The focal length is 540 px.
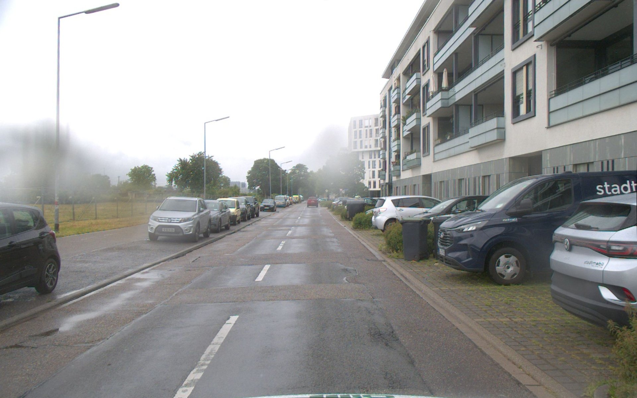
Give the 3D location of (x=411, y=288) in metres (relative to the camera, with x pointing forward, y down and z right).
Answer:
(9.80, 1.61, 1.61)

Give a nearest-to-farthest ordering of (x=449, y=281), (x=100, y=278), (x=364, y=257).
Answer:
(x=449, y=281) → (x=100, y=278) → (x=364, y=257)

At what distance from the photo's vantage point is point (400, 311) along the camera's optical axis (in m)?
7.41

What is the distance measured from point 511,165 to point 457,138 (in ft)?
33.4

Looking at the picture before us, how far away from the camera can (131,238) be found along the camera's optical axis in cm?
2174

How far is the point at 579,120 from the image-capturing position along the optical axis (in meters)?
20.2

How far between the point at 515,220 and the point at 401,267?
355 cm

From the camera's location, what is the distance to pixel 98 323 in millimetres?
7200

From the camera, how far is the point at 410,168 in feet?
179

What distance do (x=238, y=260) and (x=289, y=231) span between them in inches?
519

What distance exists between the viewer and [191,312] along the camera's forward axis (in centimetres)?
768

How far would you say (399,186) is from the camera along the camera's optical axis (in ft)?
204

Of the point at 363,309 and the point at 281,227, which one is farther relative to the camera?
the point at 281,227

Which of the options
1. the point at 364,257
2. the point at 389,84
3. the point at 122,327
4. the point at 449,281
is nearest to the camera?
the point at 122,327

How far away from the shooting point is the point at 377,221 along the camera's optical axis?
73.8ft

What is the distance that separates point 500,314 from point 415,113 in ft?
144

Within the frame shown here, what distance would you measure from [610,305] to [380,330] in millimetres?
2417

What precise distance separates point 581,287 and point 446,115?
127 feet

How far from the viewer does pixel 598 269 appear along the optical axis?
17.0ft

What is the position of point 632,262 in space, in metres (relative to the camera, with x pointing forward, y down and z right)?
(4.94, 0.59, 2.84)

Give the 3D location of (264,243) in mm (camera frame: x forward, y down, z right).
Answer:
(19809, 1679, -2190)

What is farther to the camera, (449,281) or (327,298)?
(449,281)

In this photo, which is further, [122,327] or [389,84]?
[389,84]
